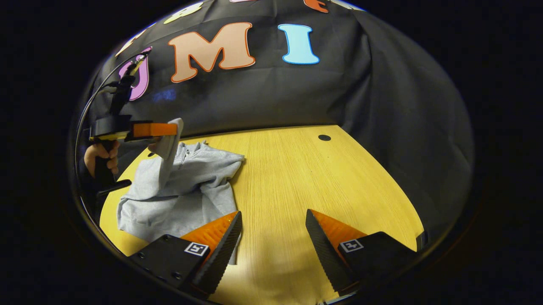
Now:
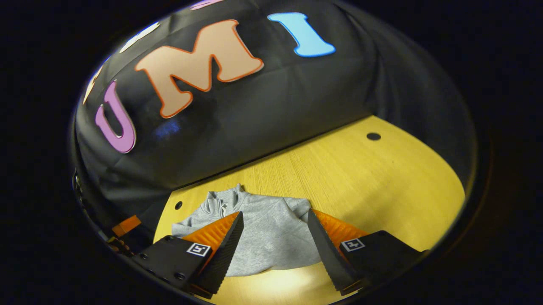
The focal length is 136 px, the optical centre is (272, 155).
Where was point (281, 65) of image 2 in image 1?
[268, 65]
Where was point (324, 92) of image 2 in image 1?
[292, 92]
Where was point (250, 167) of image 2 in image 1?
[218, 136]
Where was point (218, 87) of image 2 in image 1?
[216, 71]
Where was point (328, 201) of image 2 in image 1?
[259, 167]
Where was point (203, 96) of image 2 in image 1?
[204, 74]
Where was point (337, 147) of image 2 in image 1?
[289, 136]
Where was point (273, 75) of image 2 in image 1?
[259, 71]
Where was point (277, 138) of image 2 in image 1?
[245, 117]
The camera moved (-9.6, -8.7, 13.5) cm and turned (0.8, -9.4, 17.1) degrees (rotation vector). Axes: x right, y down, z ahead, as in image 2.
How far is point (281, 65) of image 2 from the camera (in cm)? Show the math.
In image 1: (268, 65)
Lens distortion: too large to triangulate
Estimated depth: about 32.5 cm
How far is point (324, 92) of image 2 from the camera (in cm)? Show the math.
In image 1: (292, 92)
Lens distortion: too large to triangulate
Estimated depth: about 38.5 cm
